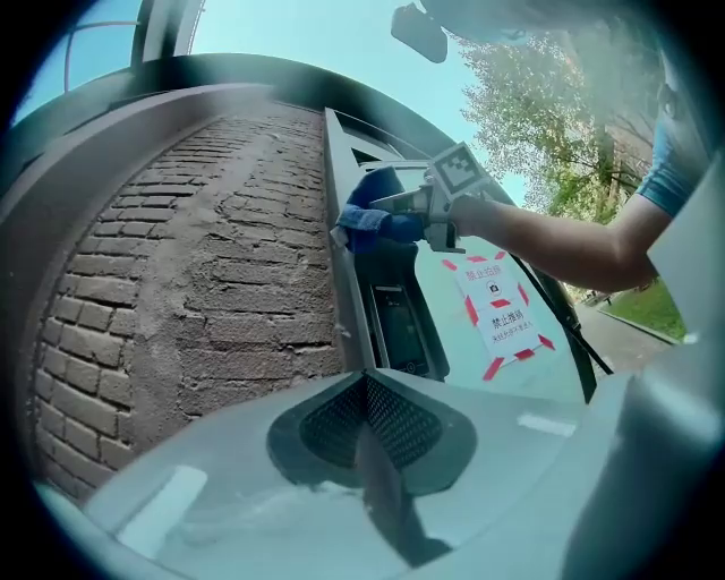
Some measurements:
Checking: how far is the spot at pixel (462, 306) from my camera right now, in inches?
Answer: 22.0 inches
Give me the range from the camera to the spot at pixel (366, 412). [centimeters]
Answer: 9.8 centimeters
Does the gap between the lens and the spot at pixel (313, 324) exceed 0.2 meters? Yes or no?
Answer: yes
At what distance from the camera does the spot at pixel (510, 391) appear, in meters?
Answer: 0.404 meters
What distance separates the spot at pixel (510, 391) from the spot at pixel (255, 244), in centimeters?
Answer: 88.0 centimeters
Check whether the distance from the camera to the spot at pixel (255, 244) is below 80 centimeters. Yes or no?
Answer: yes
